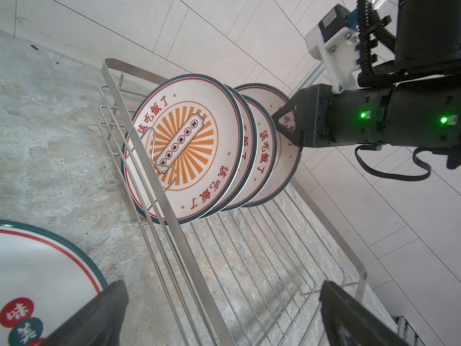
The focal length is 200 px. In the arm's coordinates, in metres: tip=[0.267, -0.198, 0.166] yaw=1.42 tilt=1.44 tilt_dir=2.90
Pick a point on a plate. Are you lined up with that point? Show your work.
Plate: pixel (19, 279)
Spot straight below the gripper: below the picture
Error right in the picture ≈ -0.097 m
Error up in the picture ≈ 0.041 m
Picture right, in the arm's axes = (cos(yaw), sin(yaw)) = (cos(1.42), sin(1.42)) = (0.150, 0.989)
Picture up, in the arm's axes = (-sin(yaw), cos(yaw)) = (-0.989, 0.150)
Move = error right × picture right + error up × picture up = -0.097 × (0.150, 0.989) + 0.041 × (-0.989, 0.150) = (-0.055, -0.090) m
New position = tip + move = (0.267, -0.198) + (-0.055, -0.090) = (0.212, -0.288) m
Length of the move = √((-0.055)² + (-0.090)²) = 0.105 m
Lined up (within 0.02 m)? 0.105 ≥ 0.02, so no
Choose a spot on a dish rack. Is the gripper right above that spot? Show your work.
Dish rack: pixel (243, 265)
Spot straight below the gripper: below the picture
Error right in the picture ≈ 0.151 m
Error up in the picture ≈ 0.145 m
Picture right, in the arm's axes = (cos(yaw), sin(yaw)) = (cos(1.42), sin(1.42)) = (0.150, 0.989)
Picture up, in the arm's axes = (-sin(yaw), cos(yaw)) = (-0.989, 0.150)
Move = error right × picture right + error up × picture up = 0.151 × (0.150, 0.989) + 0.145 × (-0.989, 0.150) = (-0.121, 0.171) m
New position = tip + move = (0.267, -0.198) + (-0.121, 0.171) = (0.146, -0.027) m
Length of the move = √((-0.121)² + 0.171²) = 0.209 m
Lined up (within 0.02 m)? 0.209 ≥ 0.02, so no
